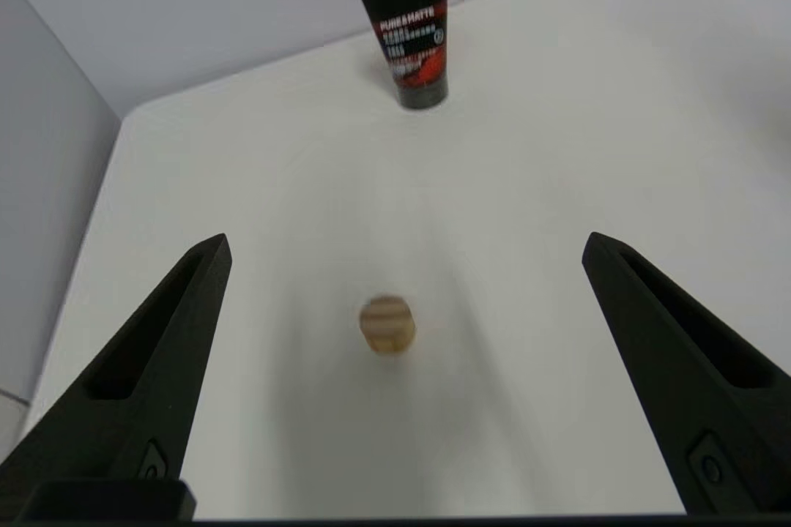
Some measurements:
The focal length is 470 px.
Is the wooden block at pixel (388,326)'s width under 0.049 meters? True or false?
true
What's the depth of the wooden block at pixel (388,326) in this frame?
approx. 27.9 centimeters
